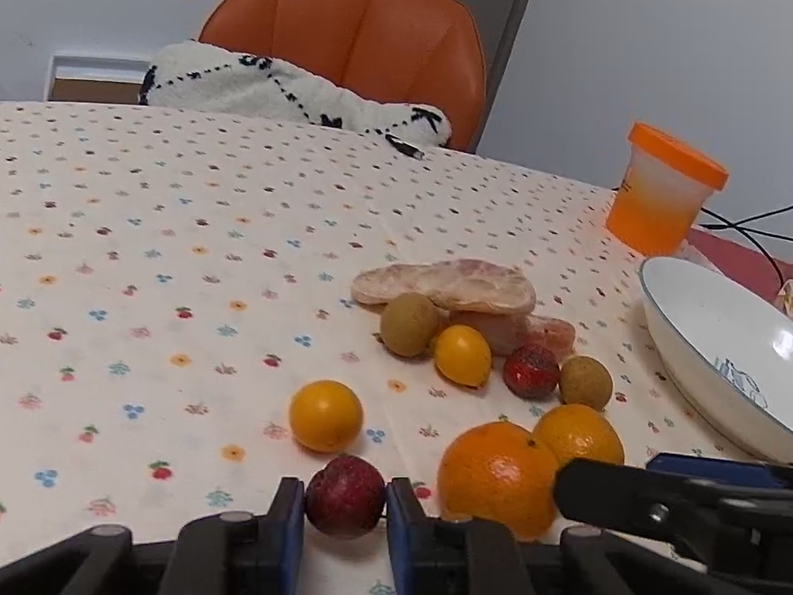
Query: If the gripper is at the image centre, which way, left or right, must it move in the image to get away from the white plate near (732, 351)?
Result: left
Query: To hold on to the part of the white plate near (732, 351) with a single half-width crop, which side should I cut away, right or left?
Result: left
